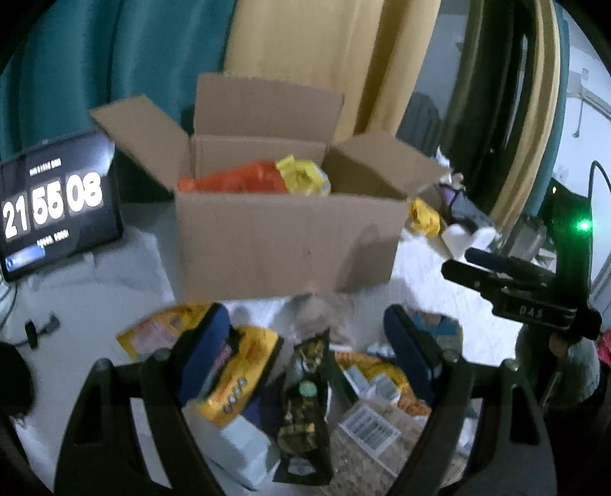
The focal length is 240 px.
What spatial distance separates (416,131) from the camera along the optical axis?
0.955m

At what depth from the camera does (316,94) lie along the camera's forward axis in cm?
34.3

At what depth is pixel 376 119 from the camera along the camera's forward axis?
0.414 m

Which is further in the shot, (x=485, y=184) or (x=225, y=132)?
(x=485, y=184)

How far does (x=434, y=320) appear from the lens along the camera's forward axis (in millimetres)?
245

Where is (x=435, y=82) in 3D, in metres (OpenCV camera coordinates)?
(0.625, -0.798, 0.785)

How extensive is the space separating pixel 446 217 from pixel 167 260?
0.554m

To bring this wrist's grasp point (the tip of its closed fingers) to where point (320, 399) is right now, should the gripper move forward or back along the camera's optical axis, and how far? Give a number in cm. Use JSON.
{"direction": "forward", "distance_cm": 2.3}

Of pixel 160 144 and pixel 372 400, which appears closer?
pixel 372 400

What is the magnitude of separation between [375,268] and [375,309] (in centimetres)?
5.4

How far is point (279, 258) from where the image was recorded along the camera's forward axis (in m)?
0.221

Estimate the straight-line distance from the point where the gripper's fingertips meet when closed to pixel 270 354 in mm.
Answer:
97

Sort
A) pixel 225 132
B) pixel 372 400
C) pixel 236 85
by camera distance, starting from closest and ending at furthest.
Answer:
pixel 372 400 < pixel 236 85 < pixel 225 132

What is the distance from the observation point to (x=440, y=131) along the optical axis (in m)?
0.979

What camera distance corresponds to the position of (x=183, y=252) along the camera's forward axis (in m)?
0.176

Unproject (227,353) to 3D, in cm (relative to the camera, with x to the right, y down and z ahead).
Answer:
(-6.9, 9.2, 18.8)

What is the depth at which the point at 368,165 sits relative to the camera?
13.85 inches

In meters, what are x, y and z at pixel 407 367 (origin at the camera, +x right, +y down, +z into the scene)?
(0.042, 0.048, 0.081)

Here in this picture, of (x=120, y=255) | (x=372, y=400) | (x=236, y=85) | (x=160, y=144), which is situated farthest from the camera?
(x=236, y=85)

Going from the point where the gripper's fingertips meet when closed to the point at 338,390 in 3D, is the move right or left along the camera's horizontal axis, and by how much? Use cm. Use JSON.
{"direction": "right", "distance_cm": 3.1}

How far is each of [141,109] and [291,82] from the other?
23.9cm

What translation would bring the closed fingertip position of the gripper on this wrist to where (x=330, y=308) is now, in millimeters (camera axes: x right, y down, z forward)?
(29, 30, 119)

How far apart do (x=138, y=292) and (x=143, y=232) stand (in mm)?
124

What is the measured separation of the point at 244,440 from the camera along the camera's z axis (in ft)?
0.435

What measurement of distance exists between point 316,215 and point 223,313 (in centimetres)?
13.7

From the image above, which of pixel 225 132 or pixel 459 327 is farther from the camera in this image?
pixel 225 132

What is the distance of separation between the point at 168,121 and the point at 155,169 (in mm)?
180
